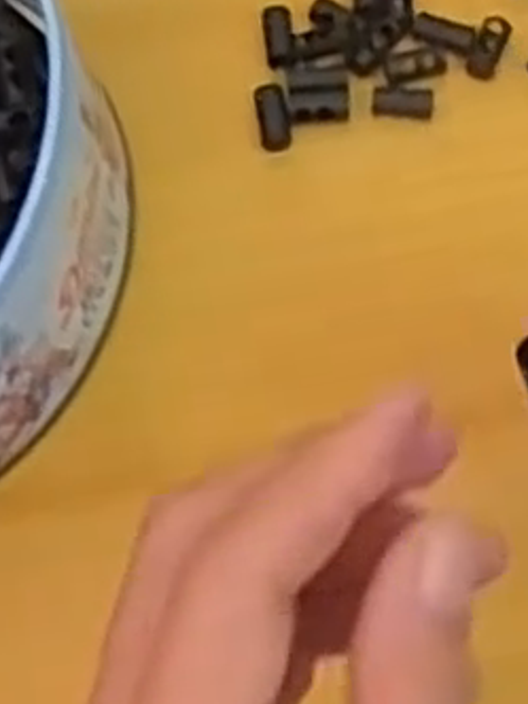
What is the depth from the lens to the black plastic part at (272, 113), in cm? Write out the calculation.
Edge pixels: (267, 83), (279, 151)
Physical span parallel to the image plane ~ 2.0 cm
Span in the image = sqrt((279 - 267)**2 + (151 - 83)**2) = 69 px
Focal length ~ 1410 px
Distance = focal length * physical span / span in the image = 1410 * 2.0 / 69 = 40.9 cm
